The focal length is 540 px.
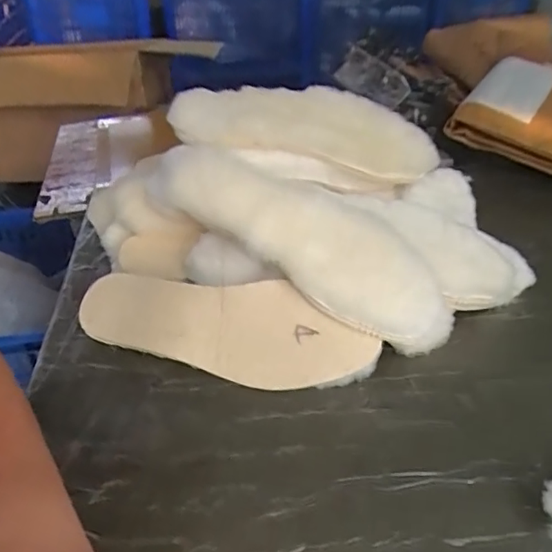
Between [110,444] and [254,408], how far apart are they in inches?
4.26

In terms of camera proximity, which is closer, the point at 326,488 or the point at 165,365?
the point at 326,488

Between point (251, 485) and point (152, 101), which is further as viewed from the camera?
point (152, 101)

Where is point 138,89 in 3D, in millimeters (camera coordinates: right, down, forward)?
(-278, -378, 1114)

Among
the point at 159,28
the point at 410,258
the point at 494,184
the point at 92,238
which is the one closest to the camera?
the point at 410,258

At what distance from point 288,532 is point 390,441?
103 mm

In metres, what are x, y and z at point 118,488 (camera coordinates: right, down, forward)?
(-0.105, 0.142, 0.364)

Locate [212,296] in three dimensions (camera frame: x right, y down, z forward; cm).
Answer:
(-5.3, 1.7, 45.8)

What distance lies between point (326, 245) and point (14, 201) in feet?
3.283

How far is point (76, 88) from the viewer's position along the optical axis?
1.100 metres

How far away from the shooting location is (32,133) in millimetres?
1127

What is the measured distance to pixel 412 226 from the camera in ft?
1.582

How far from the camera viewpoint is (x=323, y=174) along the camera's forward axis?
52.4 centimetres

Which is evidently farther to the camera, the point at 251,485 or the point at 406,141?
the point at 406,141

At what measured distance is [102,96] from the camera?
3.479 feet

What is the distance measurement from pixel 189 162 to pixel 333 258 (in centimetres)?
17.2

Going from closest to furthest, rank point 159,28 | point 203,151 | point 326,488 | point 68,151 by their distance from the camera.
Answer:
1. point 326,488
2. point 203,151
3. point 68,151
4. point 159,28

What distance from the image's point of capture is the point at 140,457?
1.251 ft

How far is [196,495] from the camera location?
0.358m

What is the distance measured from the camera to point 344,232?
1.423 feet

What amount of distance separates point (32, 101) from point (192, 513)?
102.6 cm

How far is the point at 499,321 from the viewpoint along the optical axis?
0.507 metres

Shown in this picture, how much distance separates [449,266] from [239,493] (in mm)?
255
